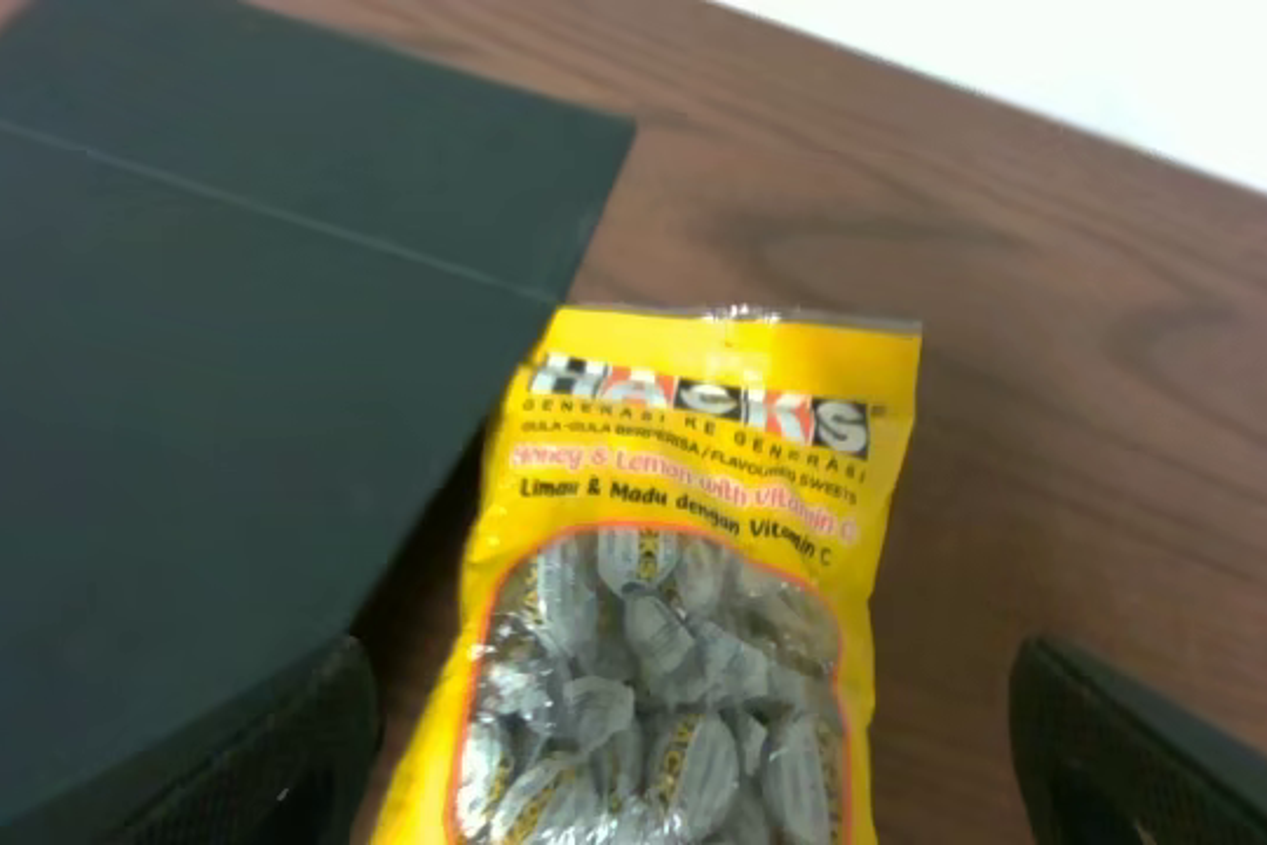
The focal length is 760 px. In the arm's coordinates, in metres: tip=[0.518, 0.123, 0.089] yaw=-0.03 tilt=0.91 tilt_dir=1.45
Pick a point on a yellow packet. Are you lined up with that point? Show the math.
Yellow packet: pixel (653, 702)
Going straight down, the gripper lands at: (640, 742)
Error right in the image ≈ 0.002 m
Error up in the image ≈ 0.007 m
Image right, in the arm's axes = (cos(yaw), sin(yaw)) = (cos(-0.03), sin(-0.03)) = (1.000, -0.030)
Image up, in the arm's axes = (-sin(yaw), cos(yaw)) = (0.030, 1.000)
Move = error right * image right + error up * image up = 0.002 * (1.000, -0.030) + 0.007 * (0.030, 1.000) = (0.002, 0.007) m
Target = tip + move = (0.518, 0.123) + (0.002, 0.007) = (0.520, 0.130) m
Length of the move = sqrt(0.002^2 + 0.007^2) = 0.007 m
Lined up (within 0.02 m)? 0.007 < 0.02, so yes
